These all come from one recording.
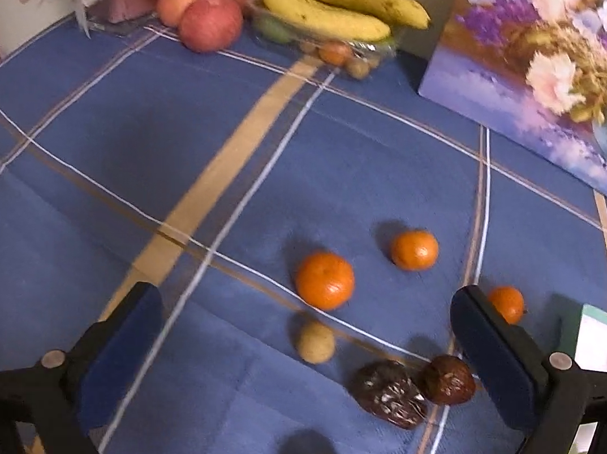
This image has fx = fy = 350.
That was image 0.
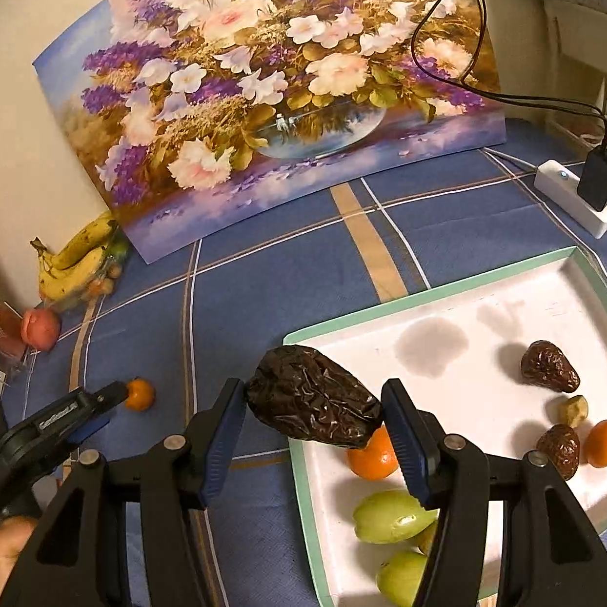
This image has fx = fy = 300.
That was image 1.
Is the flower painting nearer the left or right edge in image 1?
left
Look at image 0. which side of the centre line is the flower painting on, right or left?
right
